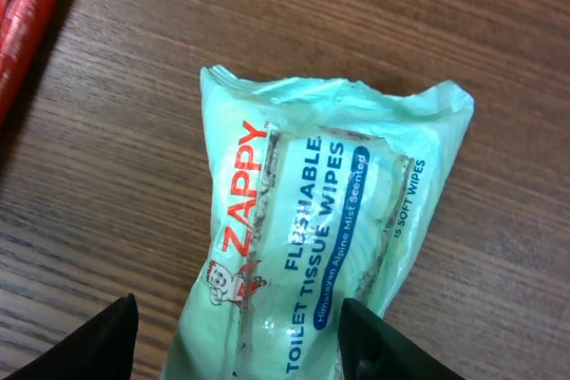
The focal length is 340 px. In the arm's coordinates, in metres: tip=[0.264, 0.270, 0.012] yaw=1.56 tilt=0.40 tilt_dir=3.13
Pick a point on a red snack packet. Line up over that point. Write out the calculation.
Red snack packet: at (23, 30)
Going straight down, the gripper lands at: (236, 314)
Offset right in the image ≈ -0.069 m
Offset up in the image ≈ 0.085 m
Image right, in the arm's axes = (cos(yaw), sin(yaw)) = (cos(1.56), sin(1.56)) = (0.011, 1.000)
Image up, in the arm's axes = (-sin(yaw), cos(yaw)) = (-1.000, 0.011)
Move = offset right × image right + offset up × image up = -0.069 × (0.011, 1.000) + 0.085 × (-1.000, 0.011) = (-0.086, -0.068) m
Goal = tip + move = (0.264, 0.270) + (-0.086, -0.068) = (0.178, 0.202) m
Distance to move = √((-0.086)² + (-0.068)²) = 0.110 m
Lined up before the move (within 0.02 m)? 0.110 ≥ 0.02, so no
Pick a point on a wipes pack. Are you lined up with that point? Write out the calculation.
Wipes pack: at (333, 152)
Going straight down, the gripper lands at: (236, 314)
Offset right in the image ≈ 0.023 m
Offset up in the image ≈ 0.044 m
Image right, in the arm's axes = (cos(yaw), sin(yaw)) = (cos(1.56), sin(1.56)) = (0.011, 1.000)
Image up, in the arm's axes = (-sin(yaw), cos(yaw)) = (-1.000, 0.011)
Move = offset right × image right + offset up × image up = 0.023 × (0.011, 1.000) + 0.044 × (-1.000, 0.011) = (-0.044, 0.023) m
Goal = tip + move = (0.264, 0.270) + (-0.044, 0.023) = (0.220, 0.293) m
Distance to move = √((-0.044)² + 0.023²) = 0.050 m
Lined up (within 0.02 m)? 0.050 ≥ 0.02, so no
